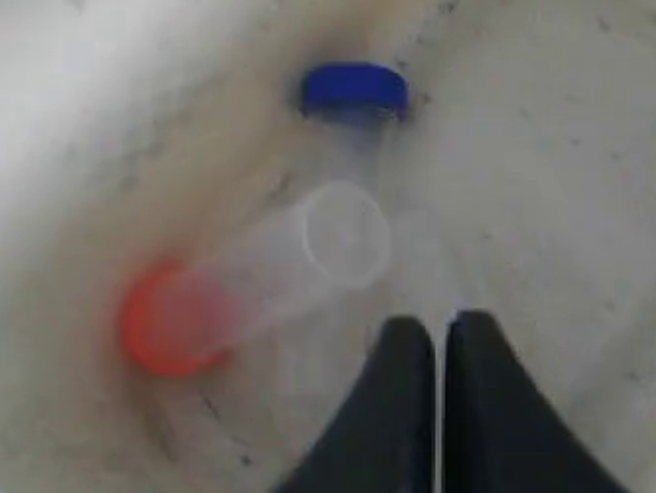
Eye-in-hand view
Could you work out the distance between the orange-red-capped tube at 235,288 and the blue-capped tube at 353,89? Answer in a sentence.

My estimate is 7.4 centimetres.

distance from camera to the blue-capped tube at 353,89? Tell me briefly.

Roughly 29.9 centimetres.

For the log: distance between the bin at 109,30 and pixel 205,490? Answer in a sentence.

I get 14.3 centimetres.

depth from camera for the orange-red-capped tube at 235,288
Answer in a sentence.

The depth is 31.9 centimetres.

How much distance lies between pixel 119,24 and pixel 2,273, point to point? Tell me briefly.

About 7.1 centimetres.

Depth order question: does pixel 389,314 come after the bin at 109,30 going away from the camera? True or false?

True

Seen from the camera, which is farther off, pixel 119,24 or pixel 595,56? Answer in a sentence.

Pixel 595,56 is the more distant one.

